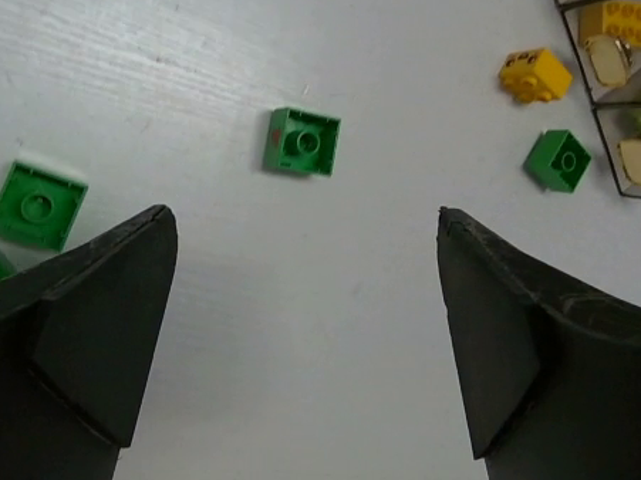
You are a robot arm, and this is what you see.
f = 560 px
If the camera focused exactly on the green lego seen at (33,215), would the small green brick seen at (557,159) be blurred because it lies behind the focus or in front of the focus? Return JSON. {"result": "behind the focus"}
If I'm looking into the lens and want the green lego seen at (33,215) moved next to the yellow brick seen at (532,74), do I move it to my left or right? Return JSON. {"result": "left"}
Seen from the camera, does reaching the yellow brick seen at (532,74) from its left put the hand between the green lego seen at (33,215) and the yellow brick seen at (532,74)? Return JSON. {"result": "yes"}
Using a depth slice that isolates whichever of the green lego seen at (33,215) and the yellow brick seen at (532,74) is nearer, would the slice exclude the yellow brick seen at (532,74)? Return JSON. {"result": "yes"}
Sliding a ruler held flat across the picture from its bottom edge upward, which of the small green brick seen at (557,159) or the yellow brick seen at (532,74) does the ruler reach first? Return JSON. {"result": "the small green brick"}
